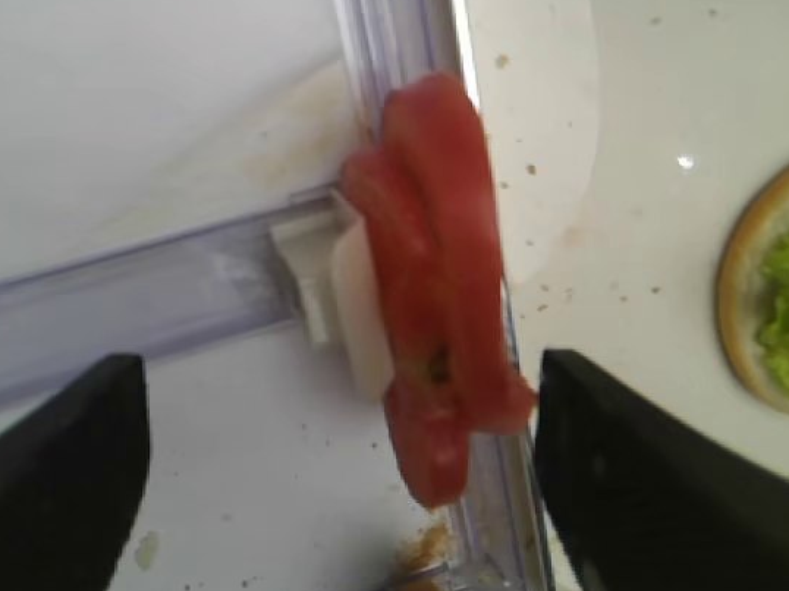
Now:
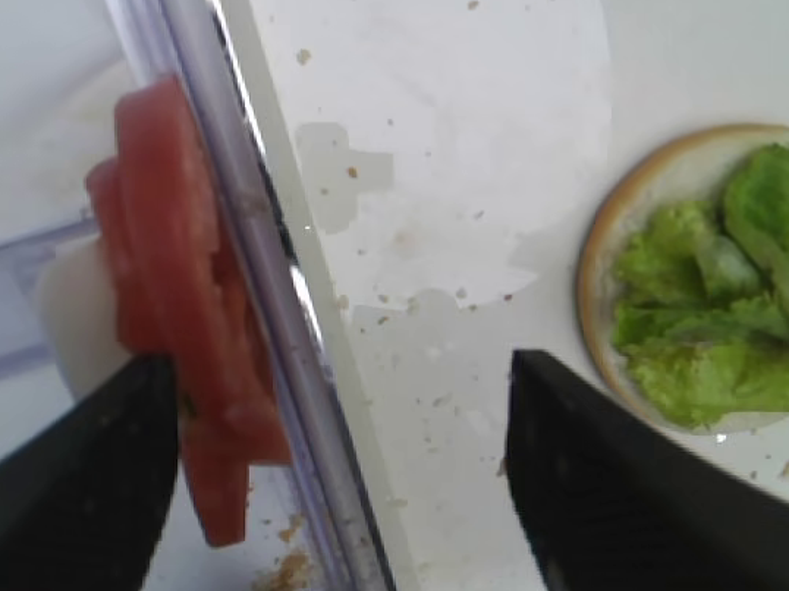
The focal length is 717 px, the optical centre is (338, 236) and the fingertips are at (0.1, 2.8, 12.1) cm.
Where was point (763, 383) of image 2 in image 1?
out of view
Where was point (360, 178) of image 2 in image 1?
[537, 175]
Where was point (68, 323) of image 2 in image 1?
[352, 297]
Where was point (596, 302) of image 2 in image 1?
[740, 296]
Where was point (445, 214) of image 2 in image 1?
[609, 211]
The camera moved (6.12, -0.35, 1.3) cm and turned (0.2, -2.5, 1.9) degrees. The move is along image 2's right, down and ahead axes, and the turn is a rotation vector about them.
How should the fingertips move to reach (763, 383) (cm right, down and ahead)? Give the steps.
In image 1: out of view, so can't triangulate
Depth by eye ≈ 20.6 cm
Right of the camera = (x - centre x) · depth / focal length = (763 - 338) · 20.6 / 717 = 12.2 cm
Down from the camera = (y - centre y) · depth / focal length = (383 - 236) · 20.6 / 717 = 4.2 cm
Offset = (right, down, depth) - fingertips = (12.2, 4.2, 20.6) - (0.1, 2.8, 12.1) = (12.1, 1.4, 8.5) cm
Is that point where the fingertips would close? no
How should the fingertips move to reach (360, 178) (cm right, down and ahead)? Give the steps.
In image 1: (537, 175)
Lens distortion: small
Corrected for the turn = (537, 175) rotated by (-0.2, 2.5, -1.9) degrees = (569, 170)
Parallax in x = 569 - 360 = 209 px
Pixels from centre = 569 - 338 = 231 px
Depth = (focal length · move right - pixels from centre · move ahead) / parallax = (717 · 6.12 - 231 · 1.3) / 209 = (4388.04 - 300.3) / 209 = 4087.74 / 209 = 19.6 cm
Right of the camera = (x - centre x) · depth / focal length = (360 - 338) · 19.6 / 717 = 0.6 cm
Down from the camera = (y - centre y) · depth / focal length = (178 - 236) · 19.6 / 717 = -1.6 cm
Offset = (right, down, depth) - fingertips = (0.6, -1.6, 19.6) - (0.1, 2.8, 12.1) = (0.5, -4.4, 7.5) cm
Is that point where the fingertips would close? no
